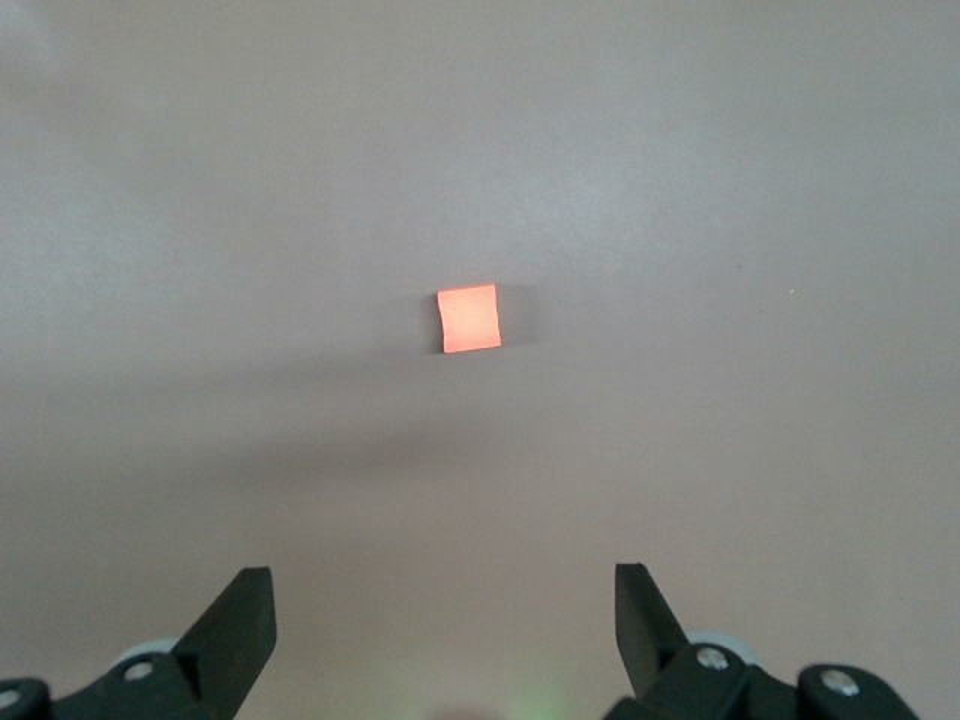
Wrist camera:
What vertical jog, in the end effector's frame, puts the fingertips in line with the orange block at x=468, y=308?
up: 6.4 cm
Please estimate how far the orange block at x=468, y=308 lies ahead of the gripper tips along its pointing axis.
about 44.3 cm
